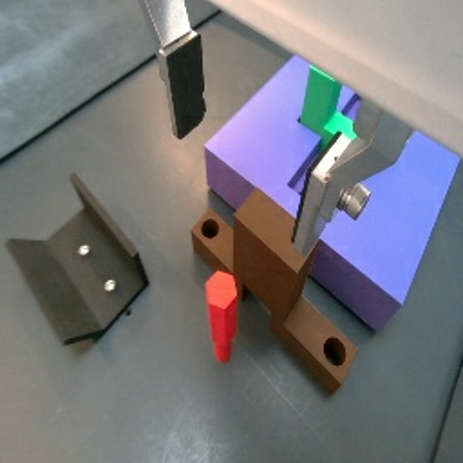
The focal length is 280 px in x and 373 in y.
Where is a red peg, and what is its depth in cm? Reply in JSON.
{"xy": [221, 288], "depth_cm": 19.3}
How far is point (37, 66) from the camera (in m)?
0.411
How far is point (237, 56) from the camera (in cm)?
50.5
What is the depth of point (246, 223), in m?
0.217
